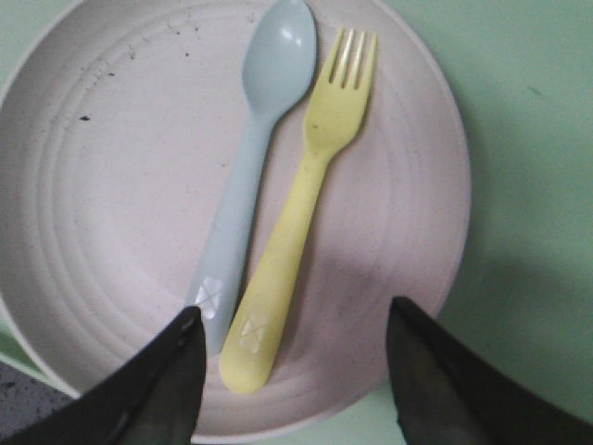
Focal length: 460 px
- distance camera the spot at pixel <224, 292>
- approx. 19.5 centimetres
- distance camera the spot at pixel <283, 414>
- approx. 17.4 centimetres
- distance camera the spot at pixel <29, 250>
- approx. 19.1 centimetres
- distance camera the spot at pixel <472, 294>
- approx. 20.0 centimetres
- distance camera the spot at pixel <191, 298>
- approx. 19.3 centimetres
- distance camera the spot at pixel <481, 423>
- approx. 6.4 centimetres
